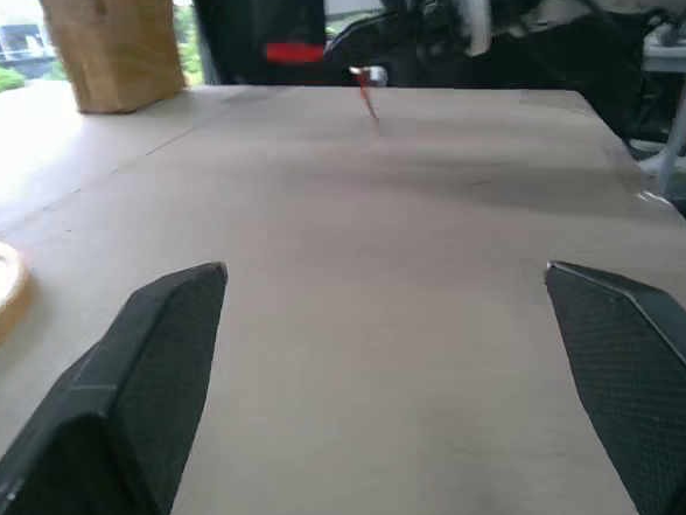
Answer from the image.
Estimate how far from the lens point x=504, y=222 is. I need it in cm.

28.3 cm.

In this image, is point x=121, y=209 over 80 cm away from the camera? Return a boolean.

False

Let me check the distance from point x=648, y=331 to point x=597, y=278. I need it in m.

0.017 m.

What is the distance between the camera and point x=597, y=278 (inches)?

3.3 in.

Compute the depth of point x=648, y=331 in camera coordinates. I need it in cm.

6.8 cm.

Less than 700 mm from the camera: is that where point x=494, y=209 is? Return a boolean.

True

